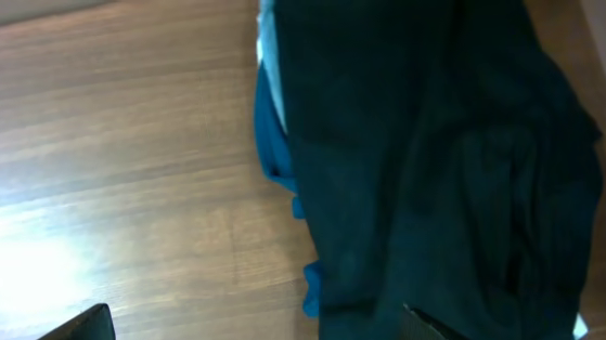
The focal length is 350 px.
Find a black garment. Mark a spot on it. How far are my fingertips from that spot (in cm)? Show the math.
Where the fingertips would meet: at (260, 322), depth ~ 9.5 cm
Black garment: at (443, 133), depth ~ 31.4 cm
Ahead = object depth - fingertip depth = 31.4 - 9.5 = 21.9 cm
Right of the fingertips ~ 16.4 cm
Down from the fingertips ~ -8.9 cm
Distance = sqrt(ahead**2 + right**2 + down**2) = sqrt(21.9**2 + 16.4**2 + (-8.9)**2) = 28.8 cm
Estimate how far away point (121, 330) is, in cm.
39.7
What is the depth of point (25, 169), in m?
0.421
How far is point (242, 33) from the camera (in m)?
0.437
